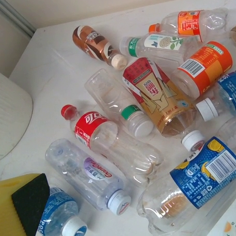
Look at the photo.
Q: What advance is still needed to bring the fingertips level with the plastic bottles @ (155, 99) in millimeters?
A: The remaining forward travel before the fingers are even with the plastic bottles @ (155, 99) is 216 mm.
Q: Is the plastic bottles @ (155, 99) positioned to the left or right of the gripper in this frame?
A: To reach the plastic bottles @ (155, 99), the hand has to go right.
